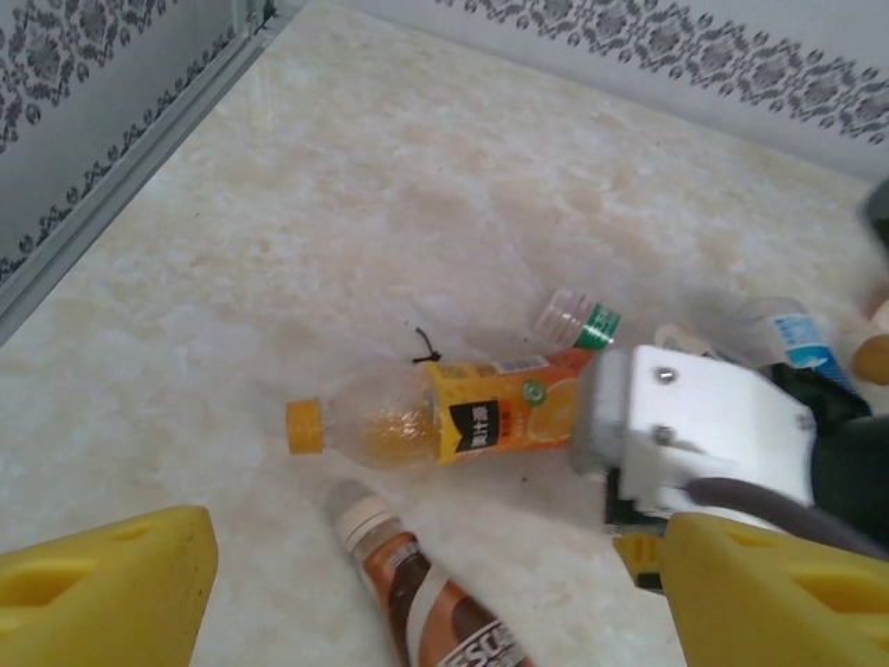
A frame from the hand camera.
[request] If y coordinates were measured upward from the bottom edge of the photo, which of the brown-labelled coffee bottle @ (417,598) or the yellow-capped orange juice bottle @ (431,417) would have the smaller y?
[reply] the brown-labelled coffee bottle
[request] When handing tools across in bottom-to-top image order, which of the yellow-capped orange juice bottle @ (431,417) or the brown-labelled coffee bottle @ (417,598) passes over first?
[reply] the brown-labelled coffee bottle
